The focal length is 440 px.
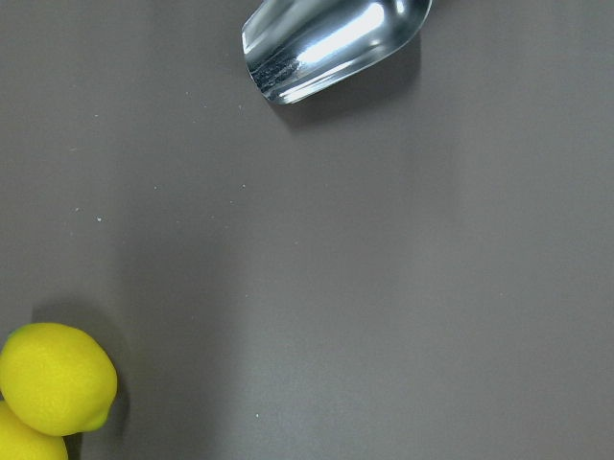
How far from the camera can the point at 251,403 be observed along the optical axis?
0.346 metres

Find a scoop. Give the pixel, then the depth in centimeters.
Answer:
[331,43], 32.4 centimeters

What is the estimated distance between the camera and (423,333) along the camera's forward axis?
343 millimetres

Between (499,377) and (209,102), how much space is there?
31.1 cm

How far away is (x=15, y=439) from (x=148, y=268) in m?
0.140

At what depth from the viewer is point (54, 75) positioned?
35.3 cm

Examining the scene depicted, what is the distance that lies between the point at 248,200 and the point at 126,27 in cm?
17.0

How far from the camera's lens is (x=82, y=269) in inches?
13.80

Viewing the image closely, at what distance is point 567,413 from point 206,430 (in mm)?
279

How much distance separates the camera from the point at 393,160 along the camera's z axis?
0.345 metres

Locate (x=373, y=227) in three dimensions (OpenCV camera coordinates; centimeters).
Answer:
(5.1, -0.1, 34.5)

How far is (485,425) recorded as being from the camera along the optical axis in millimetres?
341

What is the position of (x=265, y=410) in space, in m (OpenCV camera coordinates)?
(-0.033, 0.142, 0.345)

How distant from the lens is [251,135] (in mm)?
348

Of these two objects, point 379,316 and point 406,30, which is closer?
point 406,30

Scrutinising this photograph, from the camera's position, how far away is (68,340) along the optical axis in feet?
1.011

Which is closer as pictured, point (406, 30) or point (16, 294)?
point (406, 30)
